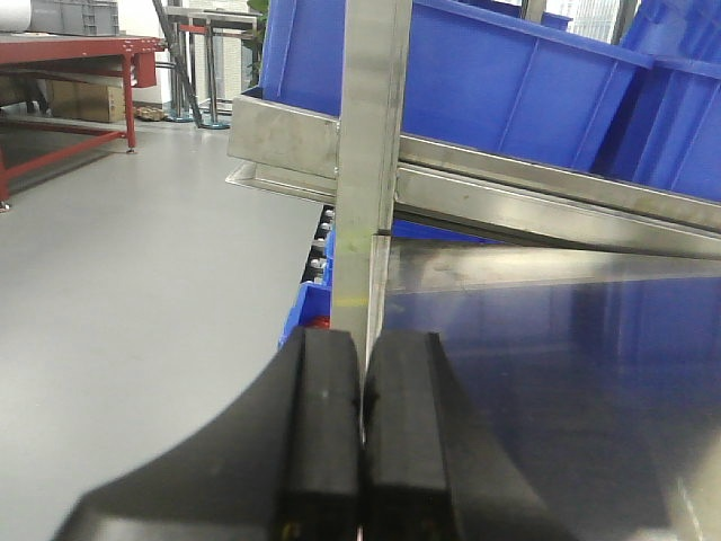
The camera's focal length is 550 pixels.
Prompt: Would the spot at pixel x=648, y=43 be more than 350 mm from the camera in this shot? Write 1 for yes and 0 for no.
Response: 1

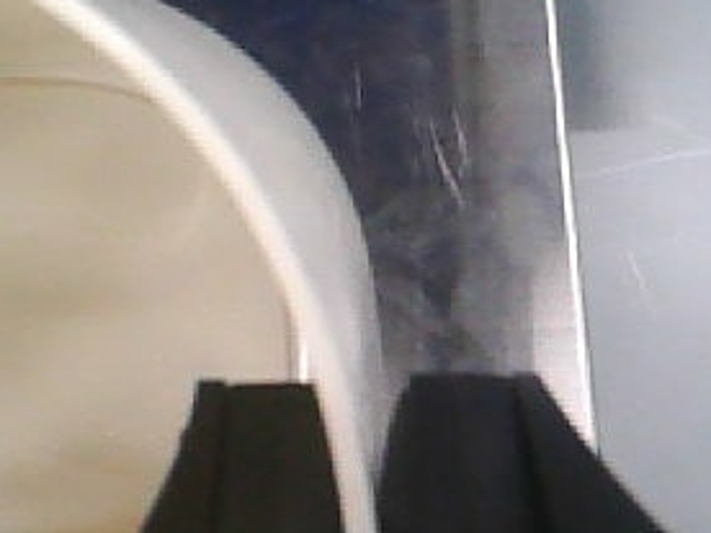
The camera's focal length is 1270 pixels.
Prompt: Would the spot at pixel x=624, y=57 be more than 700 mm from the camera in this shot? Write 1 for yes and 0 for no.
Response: 1

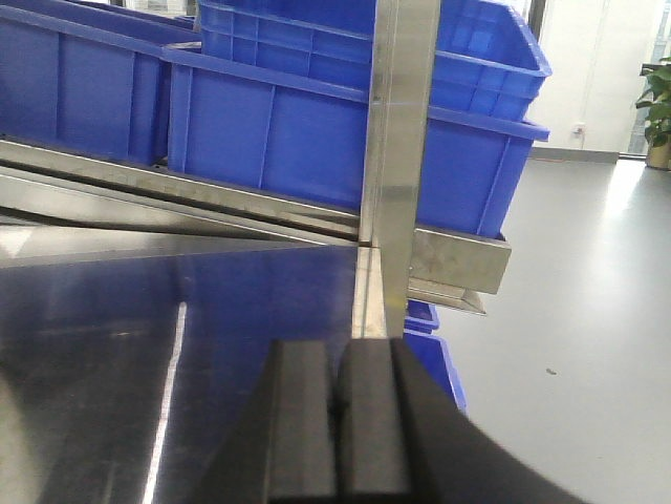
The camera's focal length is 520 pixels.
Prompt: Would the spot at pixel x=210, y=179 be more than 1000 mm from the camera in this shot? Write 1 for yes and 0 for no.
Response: 0

